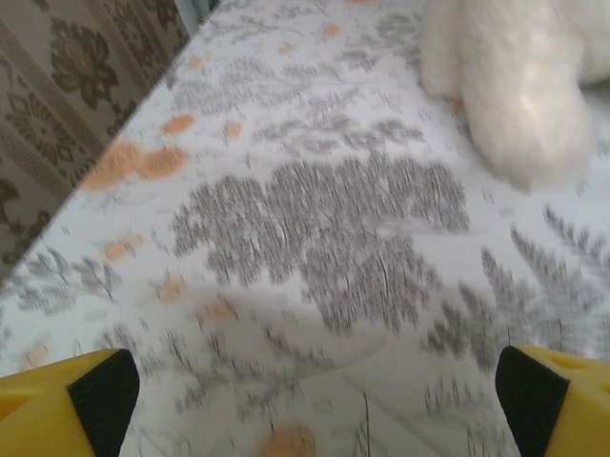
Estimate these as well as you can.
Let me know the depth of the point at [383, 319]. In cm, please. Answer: The depth is 15.4 centimetres.
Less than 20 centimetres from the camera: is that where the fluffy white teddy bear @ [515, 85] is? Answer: yes
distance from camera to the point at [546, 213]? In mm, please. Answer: Estimated at 170 millimetres.
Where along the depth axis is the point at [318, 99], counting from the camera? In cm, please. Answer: 25.2 centimetres or so.
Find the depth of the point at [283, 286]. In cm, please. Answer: Around 17.2 centimetres.
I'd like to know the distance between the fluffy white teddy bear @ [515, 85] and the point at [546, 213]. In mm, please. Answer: 60 millimetres or so.
